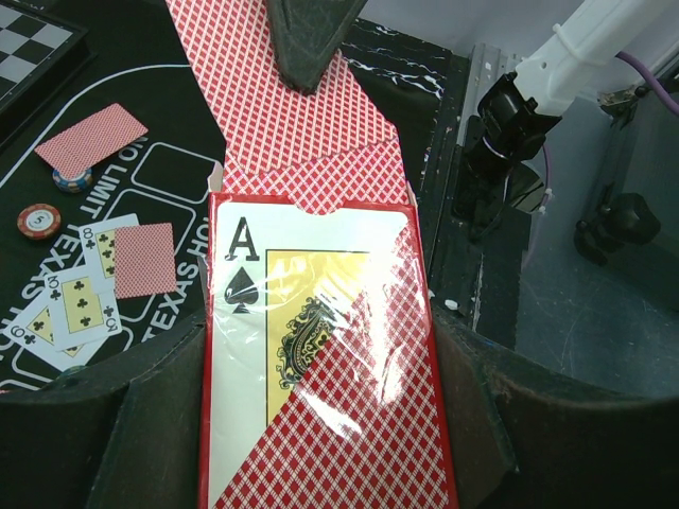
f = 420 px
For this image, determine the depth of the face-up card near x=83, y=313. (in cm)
42.8 centimetres
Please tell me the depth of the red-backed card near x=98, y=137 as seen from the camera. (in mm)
505 millimetres
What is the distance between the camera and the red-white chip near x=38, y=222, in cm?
44.2 centimetres
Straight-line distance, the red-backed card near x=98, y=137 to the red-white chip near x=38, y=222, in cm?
13.0 centimetres
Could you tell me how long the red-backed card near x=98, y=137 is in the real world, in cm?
11.3 centimetres
